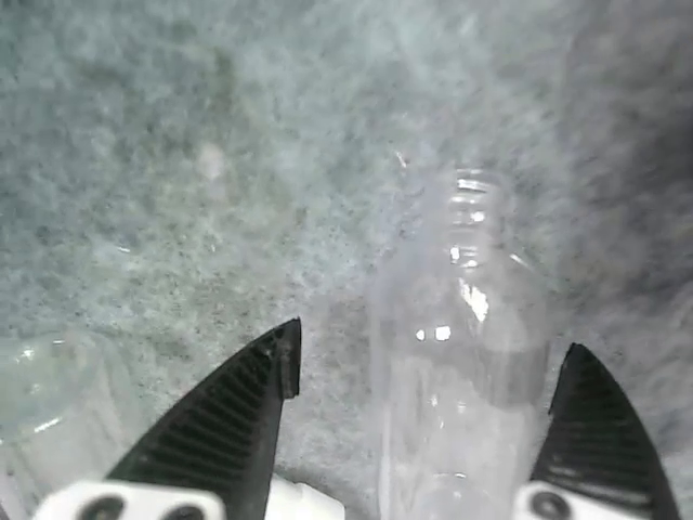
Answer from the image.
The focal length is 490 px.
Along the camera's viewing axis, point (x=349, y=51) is 0.11 meters out.
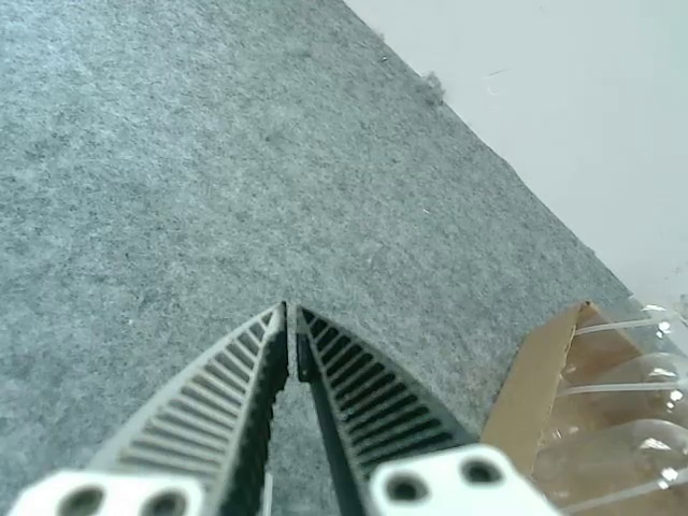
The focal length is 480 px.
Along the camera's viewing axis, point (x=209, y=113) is 0.32 meters out.
